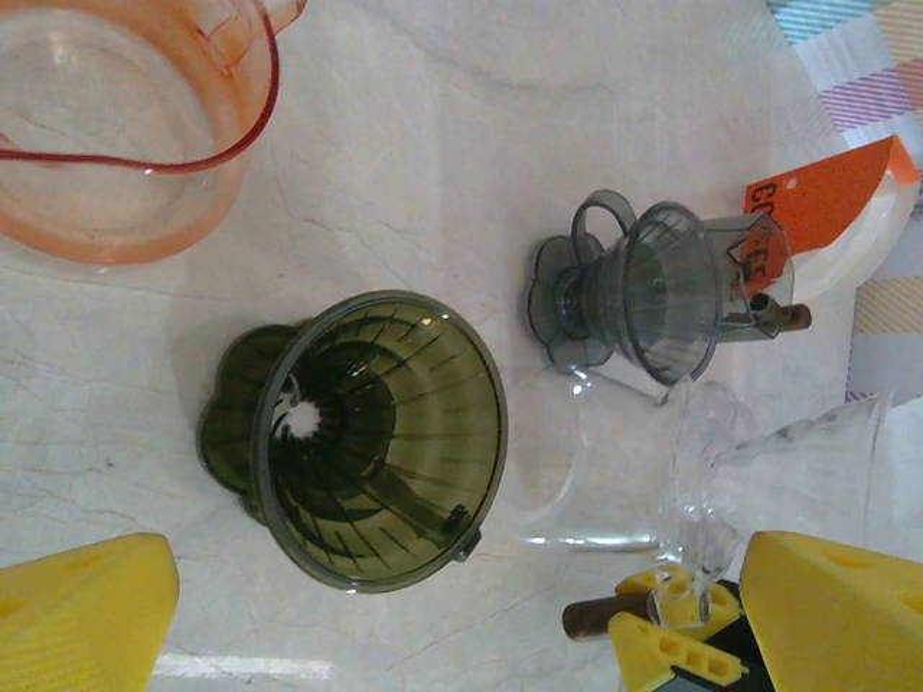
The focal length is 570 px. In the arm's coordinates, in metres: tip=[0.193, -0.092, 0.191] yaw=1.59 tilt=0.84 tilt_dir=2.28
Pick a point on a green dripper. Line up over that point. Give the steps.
Green dripper: pixel (378, 440)
Spot straight below the gripper: (166, 451)
Offset right in the image ≈ 0.080 m
Offset up in the image ≈ 0.000 m
Image right, in the arm's axes = (cos(yaw), sin(yaw)) = (cos(1.59), sin(1.59)) = (-0.019, 1.000)
Image up, in the arm's axes = (-sin(yaw), cos(yaw)) = (-1.000, -0.019)
Move = offset right · image right + offset up · image up = 0.080 · (-0.019, 1.000) + 0.000 · (-1.000, -0.019) = (-0.002, 0.080) m
Target = tip + move = (0.193, -0.092) + (-0.002, 0.080) = (0.191, -0.012) m
Length of the move = √((-0.002)² + 0.080²) = 0.080 m
Lined up to begin with (within 0.02 m)? 0.080 ≥ 0.02, so no
